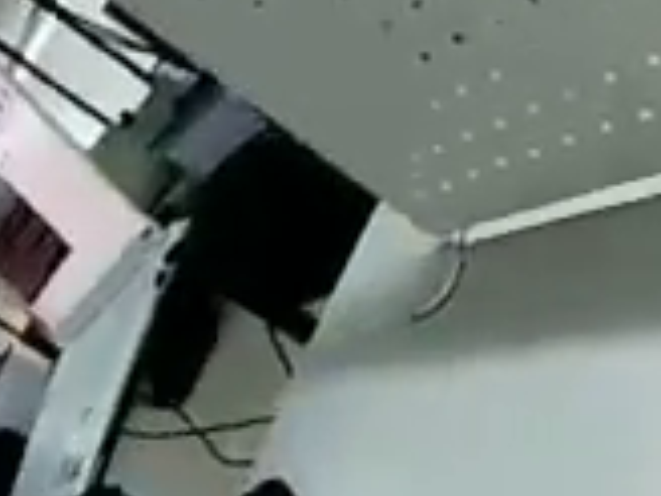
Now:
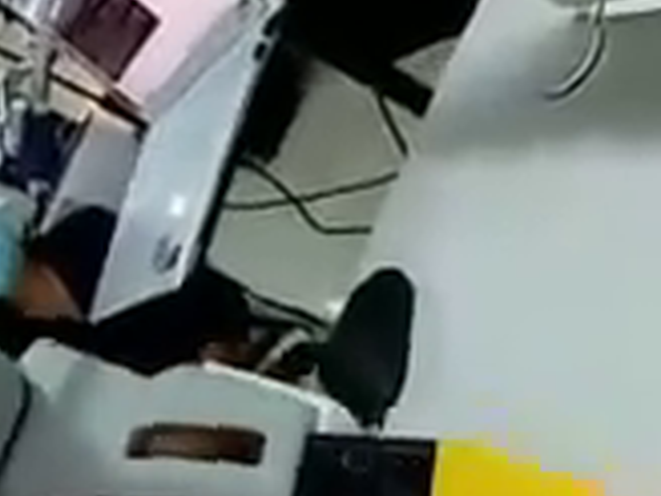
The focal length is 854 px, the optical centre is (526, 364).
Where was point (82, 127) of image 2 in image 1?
[1, 359]
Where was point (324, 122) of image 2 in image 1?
[232, 371]
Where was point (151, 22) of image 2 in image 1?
[63, 249]
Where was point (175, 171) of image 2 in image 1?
[81, 393]
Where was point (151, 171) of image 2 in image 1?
[59, 393]
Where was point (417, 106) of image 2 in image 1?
[302, 335]
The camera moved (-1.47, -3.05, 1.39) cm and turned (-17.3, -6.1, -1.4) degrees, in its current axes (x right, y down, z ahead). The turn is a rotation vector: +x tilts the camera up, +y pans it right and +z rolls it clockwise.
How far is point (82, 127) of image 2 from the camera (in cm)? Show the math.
Match in image 1: (1, 359)
Lens distortion: too large to triangulate
Estimated depth ≈ 431.8 cm
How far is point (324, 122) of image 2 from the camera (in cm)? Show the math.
Match in image 1: (232, 371)
Lens distortion: too large to triangulate
Estimated depth ≈ 303.2 cm
